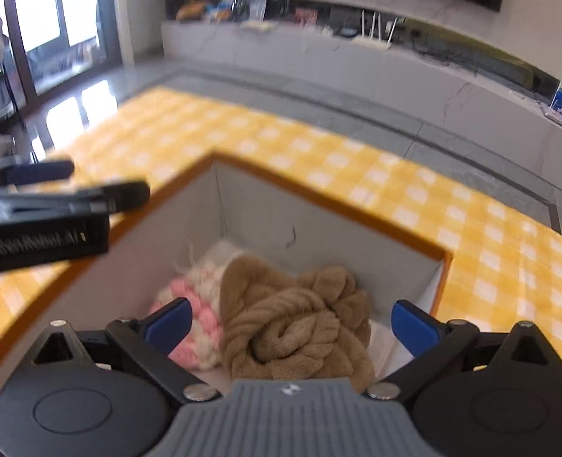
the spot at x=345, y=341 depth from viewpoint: 0.21m
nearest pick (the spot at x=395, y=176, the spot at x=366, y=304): The spot at x=366, y=304
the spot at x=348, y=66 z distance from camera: 1.50m
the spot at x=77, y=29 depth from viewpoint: 2.17m
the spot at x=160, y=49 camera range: 2.29m
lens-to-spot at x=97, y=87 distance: 1.85m
